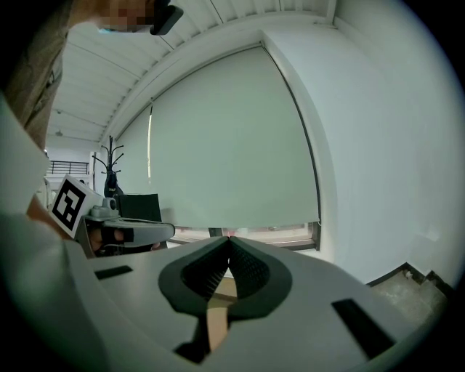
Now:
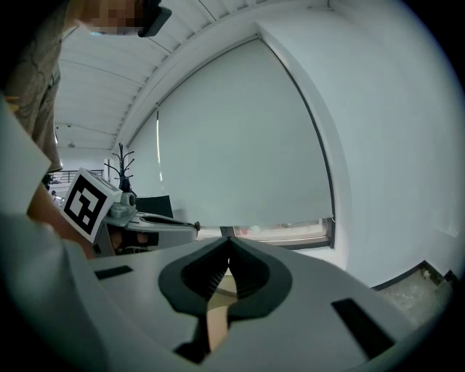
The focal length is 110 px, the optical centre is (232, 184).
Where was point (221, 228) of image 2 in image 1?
[210, 229]
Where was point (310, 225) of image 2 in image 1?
[296, 229]
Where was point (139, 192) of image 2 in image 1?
[126, 189]
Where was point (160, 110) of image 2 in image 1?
[154, 105]
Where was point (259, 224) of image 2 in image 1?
[246, 227]
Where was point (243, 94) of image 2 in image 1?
[240, 98]
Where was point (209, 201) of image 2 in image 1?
[199, 201]
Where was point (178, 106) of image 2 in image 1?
[173, 103]
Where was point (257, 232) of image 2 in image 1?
[245, 234]
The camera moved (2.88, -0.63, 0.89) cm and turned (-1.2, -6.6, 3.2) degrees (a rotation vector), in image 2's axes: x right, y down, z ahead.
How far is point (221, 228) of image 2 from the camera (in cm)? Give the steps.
Match in image 1: (210, 229)
Lens distortion: small
Without the rotation = (210, 229) rotated by (1.2, 6.6, -3.2) degrees = (225, 226)
Disparity in x = 225 - 221 = 4 px, too small to triangulate
Depth: about 100.1 cm
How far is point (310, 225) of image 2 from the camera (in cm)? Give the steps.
Match in image 1: (296, 229)
Lens distortion: too large to triangulate
Depth: about 87.1 cm
